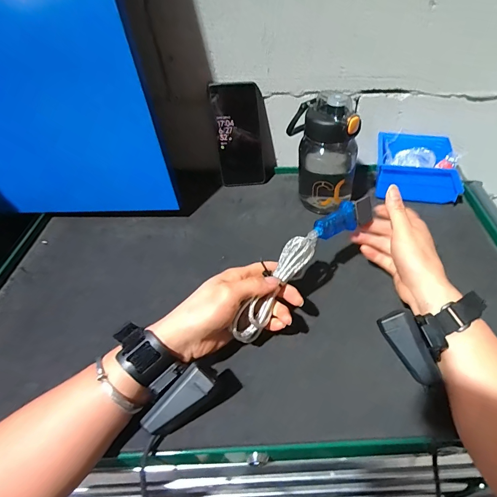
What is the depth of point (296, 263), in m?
0.368
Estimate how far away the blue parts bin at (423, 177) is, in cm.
55.9
